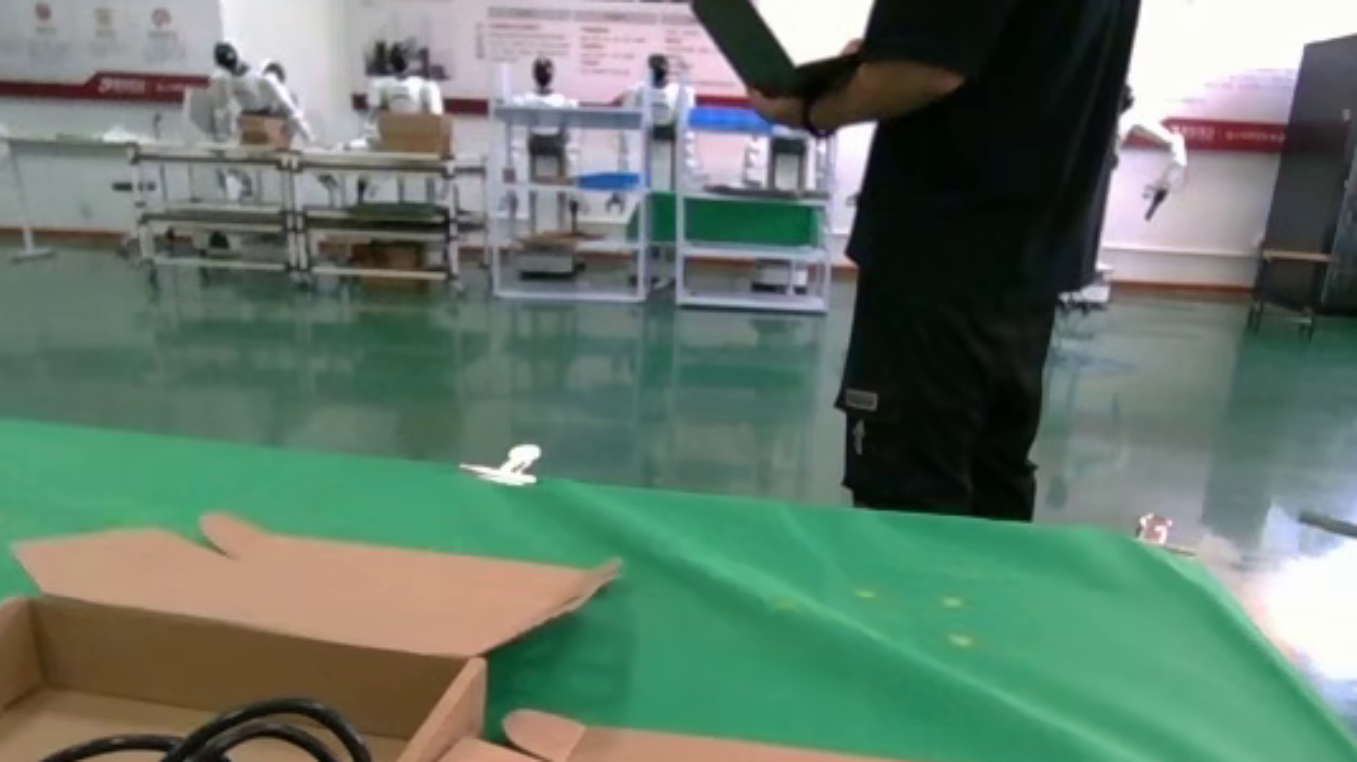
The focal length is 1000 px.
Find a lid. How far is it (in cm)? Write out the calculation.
Position in the image: (423, 603)
Edges: (16, 548), (566, 613)
Apparent size = √((566 - 16)² + (613 - 548)²) = 554 px
Physical size ≈ 31.0 cm
Distance from the camera = focal length · physical size / apparent size = 1000 · 31.0 / 554 = 56.0 cm
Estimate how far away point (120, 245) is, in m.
6.147
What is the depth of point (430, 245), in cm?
578.4
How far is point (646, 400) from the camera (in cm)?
389.4
